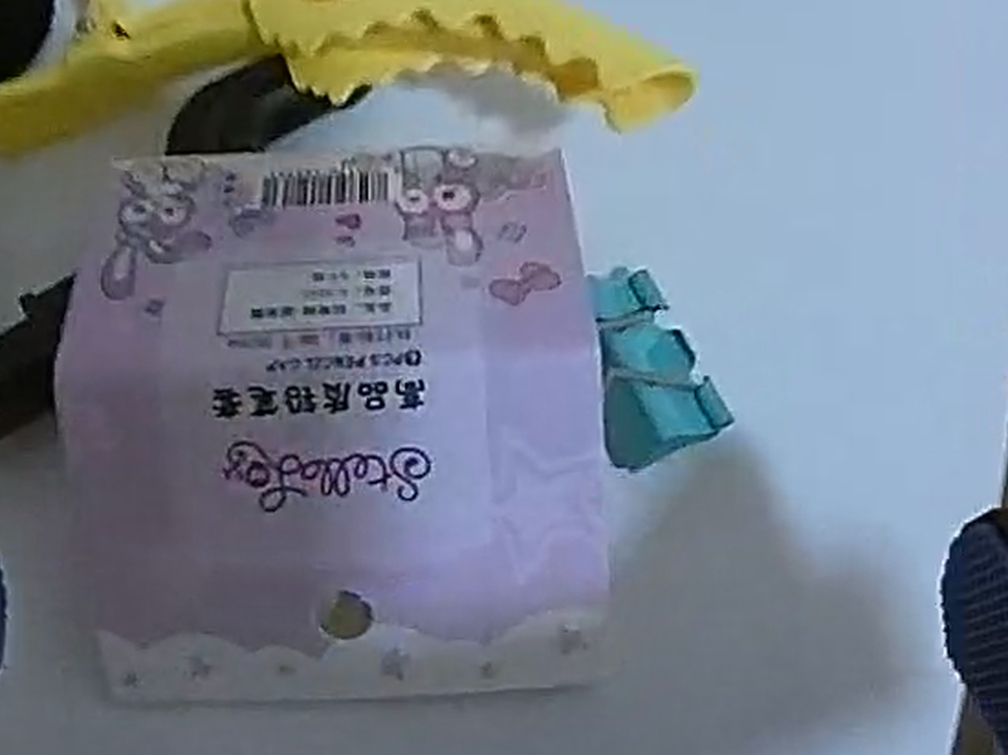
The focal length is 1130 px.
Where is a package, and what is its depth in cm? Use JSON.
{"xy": [328, 380], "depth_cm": 12.6}
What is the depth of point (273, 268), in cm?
13.6
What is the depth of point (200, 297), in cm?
13.3
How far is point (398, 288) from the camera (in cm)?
13.4
